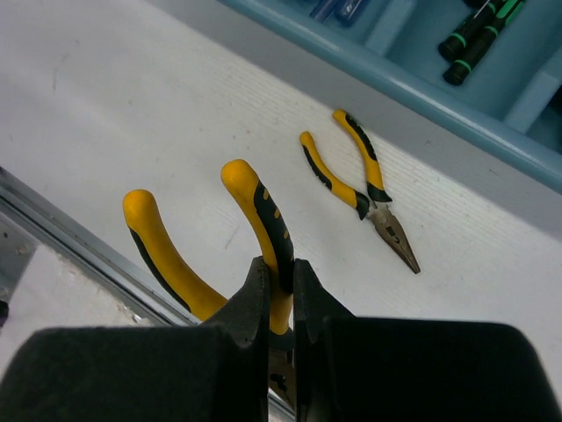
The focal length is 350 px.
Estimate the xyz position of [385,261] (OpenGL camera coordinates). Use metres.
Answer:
(0.093, -0.045, -0.322)

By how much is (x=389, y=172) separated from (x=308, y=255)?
10.8cm

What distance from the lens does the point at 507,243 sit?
30.2 cm

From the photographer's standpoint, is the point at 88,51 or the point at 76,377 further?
the point at 88,51

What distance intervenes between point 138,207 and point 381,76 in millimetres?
181

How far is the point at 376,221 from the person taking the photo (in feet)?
1.023

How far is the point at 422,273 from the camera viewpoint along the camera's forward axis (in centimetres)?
31.7

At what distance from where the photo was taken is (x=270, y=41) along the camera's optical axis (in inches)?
13.04

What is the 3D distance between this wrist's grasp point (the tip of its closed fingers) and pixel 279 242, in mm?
22

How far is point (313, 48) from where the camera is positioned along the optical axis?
0.789 feet

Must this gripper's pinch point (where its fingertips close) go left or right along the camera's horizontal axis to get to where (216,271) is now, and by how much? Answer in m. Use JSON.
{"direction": "left", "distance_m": 0.069}

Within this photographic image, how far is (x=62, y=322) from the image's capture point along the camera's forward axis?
38.5cm

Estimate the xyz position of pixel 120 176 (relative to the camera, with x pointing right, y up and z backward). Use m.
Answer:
(-0.176, 0.040, -0.368)

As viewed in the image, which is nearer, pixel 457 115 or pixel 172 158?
pixel 457 115

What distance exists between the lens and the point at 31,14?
14.86 inches

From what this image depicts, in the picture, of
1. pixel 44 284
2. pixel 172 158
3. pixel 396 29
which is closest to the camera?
pixel 396 29

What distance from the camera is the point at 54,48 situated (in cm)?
37.5

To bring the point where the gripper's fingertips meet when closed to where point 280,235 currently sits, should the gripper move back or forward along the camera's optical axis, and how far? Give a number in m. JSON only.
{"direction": "back", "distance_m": 0.018}

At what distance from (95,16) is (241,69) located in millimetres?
176

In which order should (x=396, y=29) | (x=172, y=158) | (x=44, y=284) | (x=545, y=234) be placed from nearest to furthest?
(x=396, y=29) < (x=545, y=234) < (x=172, y=158) < (x=44, y=284)

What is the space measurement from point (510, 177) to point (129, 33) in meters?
0.397

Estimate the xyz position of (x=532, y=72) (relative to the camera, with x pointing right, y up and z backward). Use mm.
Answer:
(199, 113, -275)

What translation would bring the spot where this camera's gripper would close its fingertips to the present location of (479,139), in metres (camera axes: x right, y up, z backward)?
(0.128, 0.071, -0.074)

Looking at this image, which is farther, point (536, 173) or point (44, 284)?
point (44, 284)

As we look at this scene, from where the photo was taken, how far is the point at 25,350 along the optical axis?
3.3 centimetres

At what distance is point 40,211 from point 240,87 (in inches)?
10.63

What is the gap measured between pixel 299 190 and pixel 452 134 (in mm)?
147
